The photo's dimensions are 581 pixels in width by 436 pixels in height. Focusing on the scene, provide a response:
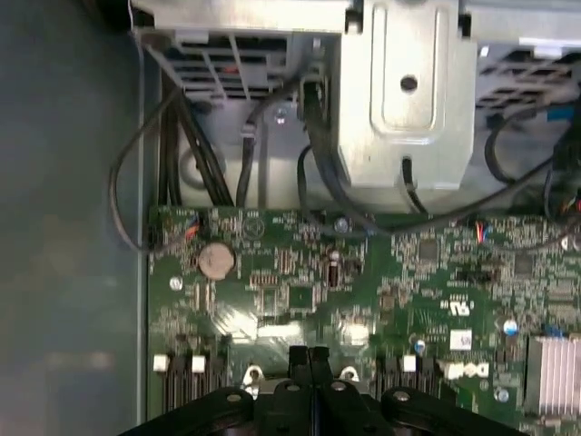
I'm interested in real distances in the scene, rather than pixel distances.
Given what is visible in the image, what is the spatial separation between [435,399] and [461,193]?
14.8 centimetres

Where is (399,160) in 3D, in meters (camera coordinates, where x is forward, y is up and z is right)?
(0.125, 0.022, 0.039)

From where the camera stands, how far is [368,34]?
124mm

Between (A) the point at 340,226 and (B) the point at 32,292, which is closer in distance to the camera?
(B) the point at 32,292

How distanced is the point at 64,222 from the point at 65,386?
0.060 m

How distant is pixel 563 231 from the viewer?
211mm

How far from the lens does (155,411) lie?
206 mm

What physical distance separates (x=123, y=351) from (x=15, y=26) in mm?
148

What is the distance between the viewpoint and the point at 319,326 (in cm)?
21.0

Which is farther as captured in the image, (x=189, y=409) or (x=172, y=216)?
(x=172, y=216)

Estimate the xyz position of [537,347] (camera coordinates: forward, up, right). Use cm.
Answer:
(20.6, -7.2, 14.4)

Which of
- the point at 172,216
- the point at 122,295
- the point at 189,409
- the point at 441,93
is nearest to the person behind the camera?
the point at 189,409

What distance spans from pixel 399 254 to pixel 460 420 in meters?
0.118

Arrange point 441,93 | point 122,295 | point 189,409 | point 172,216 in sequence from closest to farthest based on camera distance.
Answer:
1. point 189,409
2. point 441,93
3. point 122,295
4. point 172,216

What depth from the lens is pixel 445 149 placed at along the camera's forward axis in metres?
0.126

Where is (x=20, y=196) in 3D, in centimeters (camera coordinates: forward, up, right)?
(10.3, 0.7, -7.7)

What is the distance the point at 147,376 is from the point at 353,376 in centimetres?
12.0

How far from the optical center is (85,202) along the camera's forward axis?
0.142 metres

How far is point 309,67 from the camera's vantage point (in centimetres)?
15.4

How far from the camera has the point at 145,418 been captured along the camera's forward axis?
0.677 ft

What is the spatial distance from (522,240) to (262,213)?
15.4cm

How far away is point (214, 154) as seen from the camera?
0.215 metres
